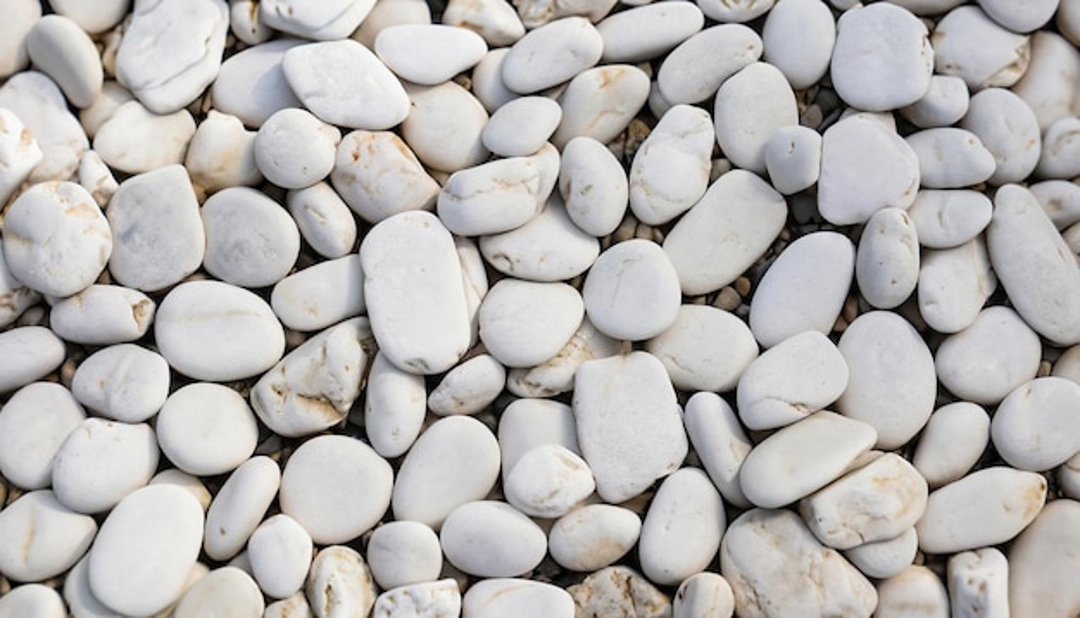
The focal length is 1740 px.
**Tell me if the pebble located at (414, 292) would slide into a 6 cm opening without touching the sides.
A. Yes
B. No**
A.

